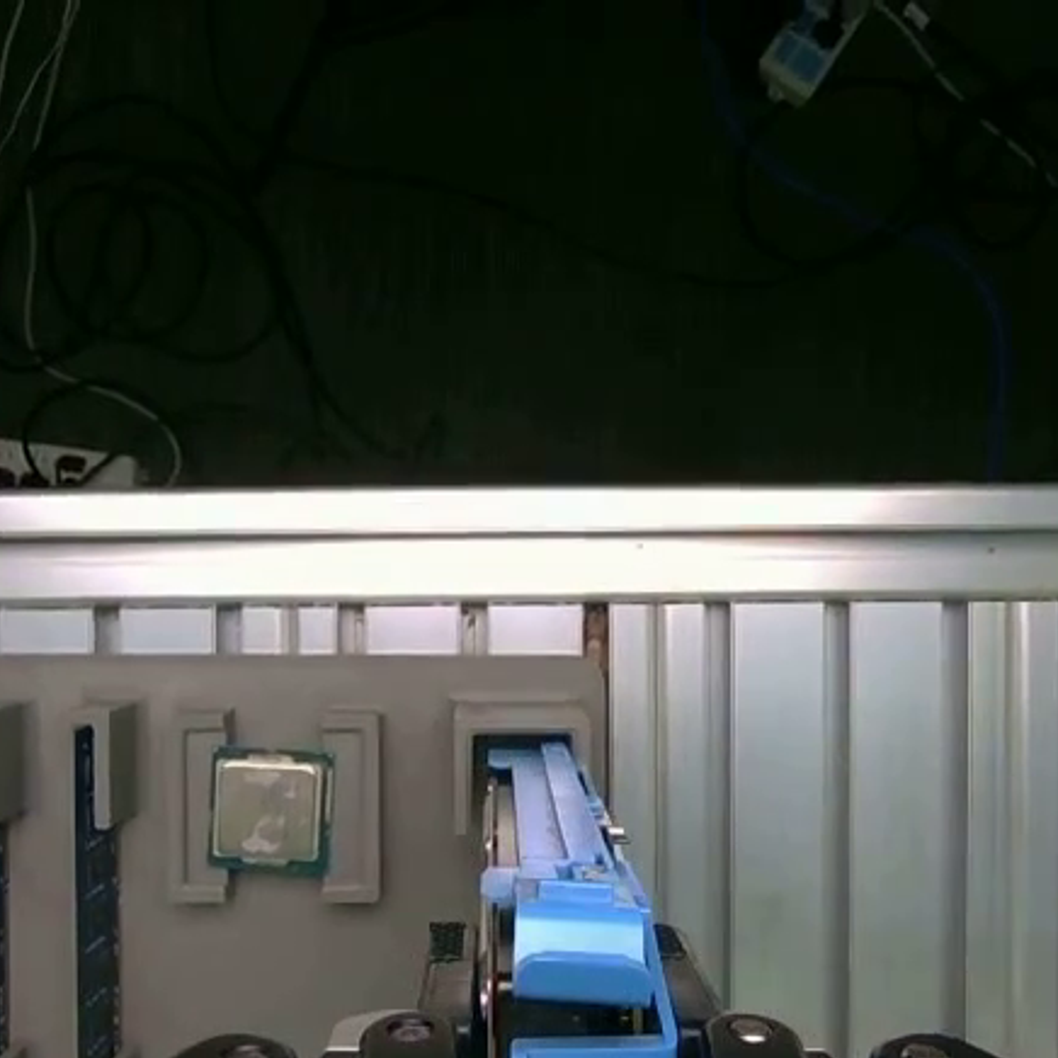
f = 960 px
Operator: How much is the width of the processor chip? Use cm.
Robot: Approximately 3.5 centimetres
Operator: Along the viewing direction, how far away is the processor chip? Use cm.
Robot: Approximately 29.3 centimetres
